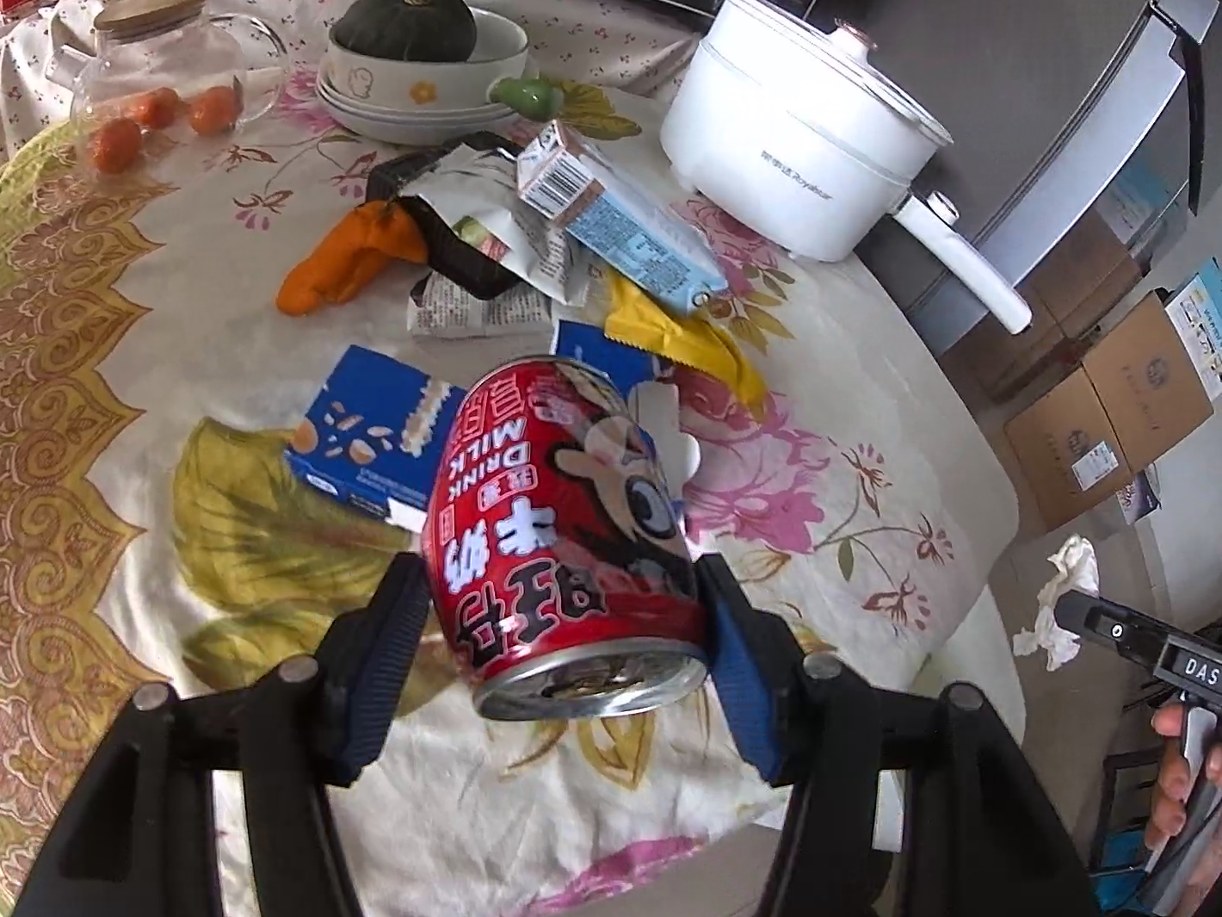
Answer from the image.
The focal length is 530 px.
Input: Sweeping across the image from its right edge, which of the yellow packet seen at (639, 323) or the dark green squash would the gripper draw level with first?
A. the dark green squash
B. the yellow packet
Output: B. the yellow packet
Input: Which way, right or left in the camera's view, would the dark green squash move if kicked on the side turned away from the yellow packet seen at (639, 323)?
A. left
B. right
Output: B. right
